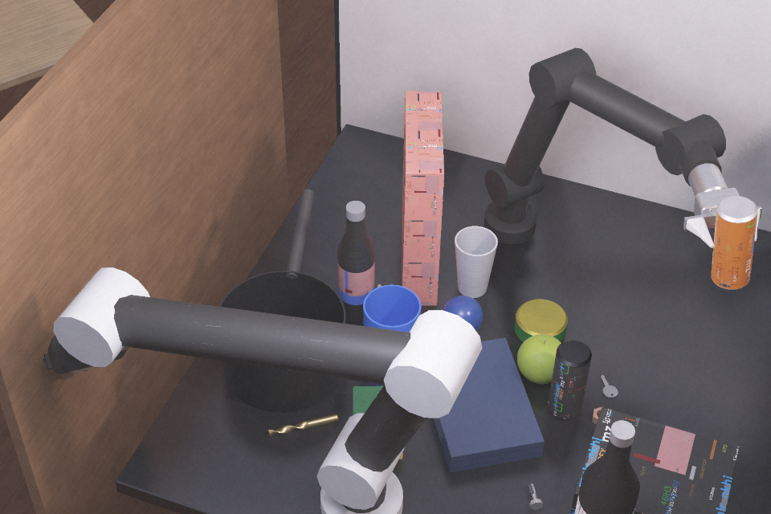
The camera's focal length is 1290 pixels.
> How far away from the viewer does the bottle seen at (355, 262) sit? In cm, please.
204 centimetres
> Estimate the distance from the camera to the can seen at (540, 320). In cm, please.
210 centimetres
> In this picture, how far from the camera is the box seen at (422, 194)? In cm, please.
199 centimetres
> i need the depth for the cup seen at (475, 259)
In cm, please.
210 centimetres
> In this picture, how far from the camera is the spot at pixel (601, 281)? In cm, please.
221 centimetres
